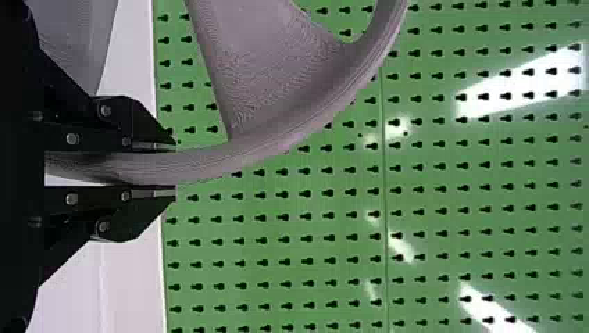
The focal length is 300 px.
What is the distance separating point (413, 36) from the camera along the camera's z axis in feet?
2.14

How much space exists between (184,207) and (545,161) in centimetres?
80.7

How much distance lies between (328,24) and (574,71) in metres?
0.56

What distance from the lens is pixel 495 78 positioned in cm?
65.4

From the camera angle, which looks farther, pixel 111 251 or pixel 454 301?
pixel 454 301

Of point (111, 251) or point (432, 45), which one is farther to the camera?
point (432, 45)

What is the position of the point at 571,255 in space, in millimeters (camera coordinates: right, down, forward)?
(613, 193, 660)

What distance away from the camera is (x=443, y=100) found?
25.84 inches

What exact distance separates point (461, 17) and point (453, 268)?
0.56 m

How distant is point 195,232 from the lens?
66.5 centimetres

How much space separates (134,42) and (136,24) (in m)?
0.04

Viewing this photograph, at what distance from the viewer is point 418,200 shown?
2.168 feet

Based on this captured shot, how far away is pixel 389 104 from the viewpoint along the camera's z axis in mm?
657

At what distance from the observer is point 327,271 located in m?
0.67

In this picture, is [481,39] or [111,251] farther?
[481,39]

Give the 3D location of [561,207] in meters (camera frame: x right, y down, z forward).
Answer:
(0.591, 0.085, 0.659)

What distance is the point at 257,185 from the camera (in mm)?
662

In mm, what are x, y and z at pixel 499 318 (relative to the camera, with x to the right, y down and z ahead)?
(455, 335, 664)

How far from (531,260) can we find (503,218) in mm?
113

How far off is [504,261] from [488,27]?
521 mm

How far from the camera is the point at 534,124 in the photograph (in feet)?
2.15
